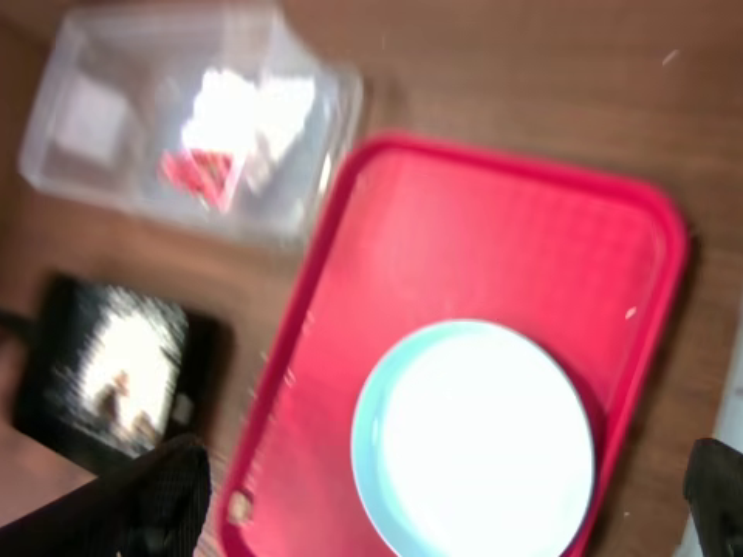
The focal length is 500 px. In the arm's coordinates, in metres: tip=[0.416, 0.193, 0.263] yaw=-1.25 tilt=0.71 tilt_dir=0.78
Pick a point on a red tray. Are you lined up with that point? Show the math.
Red tray: pixel (525, 245)
Spot straight below the gripper: (592, 400)
Gap right in the picture ≈ -0.045 m
Gap up in the picture ≈ 0.116 m
Picture right, in the arm's axes = (cos(yaw), sin(yaw)) = (cos(-1.25), sin(-1.25)) = (0.315, -0.949)
Picture up, in the arm's axes = (-sin(yaw), cos(yaw)) = (0.949, 0.315)
Move = gap right × picture right + gap up × picture up = -0.045 × (0.315, -0.949) + 0.116 × (0.949, 0.315) = (0.096, 0.079) m
New position = tip + move = (0.416, 0.193) + (0.096, 0.079) = (0.512, 0.272) m
Distance to move = √(0.096² + 0.079²) = 0.124 m
Lined up (within 0.02 m)? 0.124 ≥ 0.02, so no
